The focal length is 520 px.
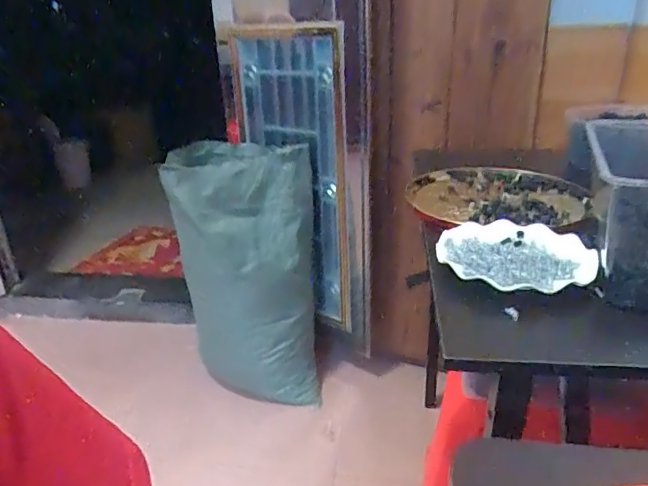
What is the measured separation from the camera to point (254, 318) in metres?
1.42

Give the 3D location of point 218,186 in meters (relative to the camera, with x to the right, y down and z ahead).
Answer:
(-0.273, -0.146, 1.336)

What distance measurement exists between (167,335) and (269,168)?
839 millimetres

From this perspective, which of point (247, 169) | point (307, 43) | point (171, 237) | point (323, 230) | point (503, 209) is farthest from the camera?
point (171, 237)

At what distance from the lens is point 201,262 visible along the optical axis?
4.477 feet

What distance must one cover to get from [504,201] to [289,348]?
825mm

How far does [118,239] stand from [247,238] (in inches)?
60.82

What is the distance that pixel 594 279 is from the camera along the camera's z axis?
1.882ft

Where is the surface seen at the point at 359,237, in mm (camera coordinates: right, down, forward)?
(106, -17, 1544)

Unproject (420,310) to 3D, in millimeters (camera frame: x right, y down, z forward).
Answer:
(302, 211, 1621)

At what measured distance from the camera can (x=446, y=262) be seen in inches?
24.26

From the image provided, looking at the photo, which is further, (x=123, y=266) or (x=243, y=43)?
(x=123, y=266)

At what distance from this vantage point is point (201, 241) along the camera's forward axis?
1.34 meters

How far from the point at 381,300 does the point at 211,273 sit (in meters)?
0.58

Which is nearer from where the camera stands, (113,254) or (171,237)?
(113,254)

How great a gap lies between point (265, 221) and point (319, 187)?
0.622ft

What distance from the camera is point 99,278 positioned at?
6.714 ft

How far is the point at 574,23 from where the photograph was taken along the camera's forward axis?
147.7 centimetres

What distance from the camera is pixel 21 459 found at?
216 mm

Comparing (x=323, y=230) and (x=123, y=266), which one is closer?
(x=323, y=230)

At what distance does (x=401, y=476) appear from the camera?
4.227 ft

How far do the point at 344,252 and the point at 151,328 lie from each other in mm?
814

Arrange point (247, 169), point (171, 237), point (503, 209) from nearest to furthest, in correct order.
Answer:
point (503, 209) → point (247, 169) → point (171, 237)
